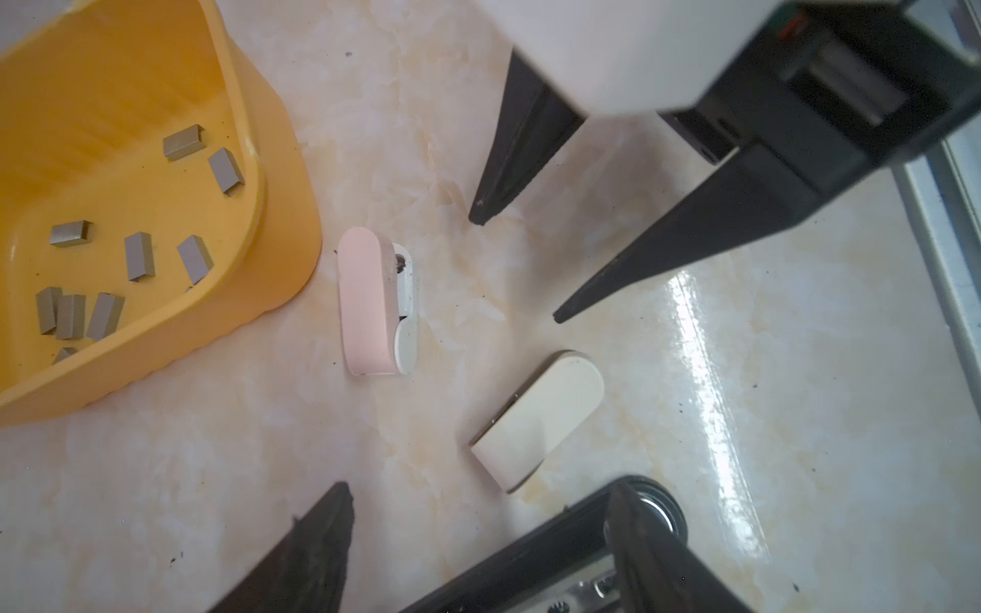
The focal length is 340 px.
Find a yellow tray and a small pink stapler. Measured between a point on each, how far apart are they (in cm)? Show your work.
Yellow tray: pixel (131, 71), depth ≈ 19.5 cm
Small pink stapler: pixel (376, 275), depth ≈ 15.4 cm
Gap across the image ≈ 18.9 cm
Depth gap = 19.5 - 15.4 = 4.1 cm
Straight-line distance = sqrt(gap across the image^2 + depth gap^2) = sqrt(18.9^2 + 4.1^2) = 19.3 cm
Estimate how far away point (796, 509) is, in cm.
14.6
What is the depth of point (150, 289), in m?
0.214
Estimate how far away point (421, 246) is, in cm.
19.1
